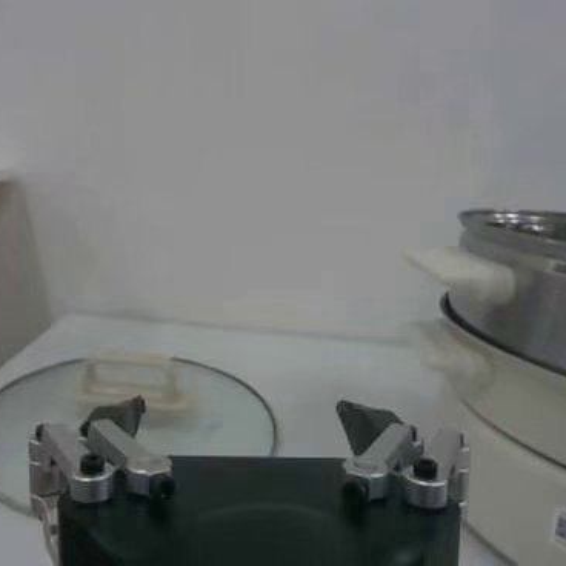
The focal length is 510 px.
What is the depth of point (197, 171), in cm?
69.3
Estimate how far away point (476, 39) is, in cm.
62.1
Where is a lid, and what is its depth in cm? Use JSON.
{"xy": [208, 417], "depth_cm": 49.8}
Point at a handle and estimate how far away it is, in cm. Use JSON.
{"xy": [477, 277], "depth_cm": 31.3}
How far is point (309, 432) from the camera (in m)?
0.490
